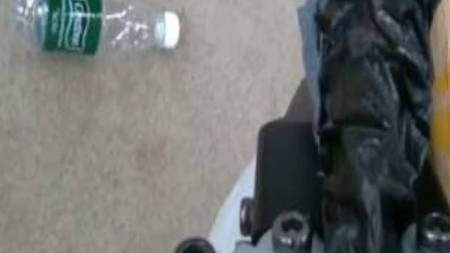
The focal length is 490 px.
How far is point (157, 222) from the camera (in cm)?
52.1
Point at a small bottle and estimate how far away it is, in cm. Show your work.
Location: (61, 14)
Opposite edges: (14, 10), (179, 27)
Span in the image = sqrt((179 - 14)**2 + (27 - 10)**2) = 166 px
Actual span ~ 17.3 cm
Distance from the camera = focal length * actual span / span in the image = 490 * 17.3 / 166 = 51.1 cm
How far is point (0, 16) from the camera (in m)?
0.524
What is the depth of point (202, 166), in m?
0.569
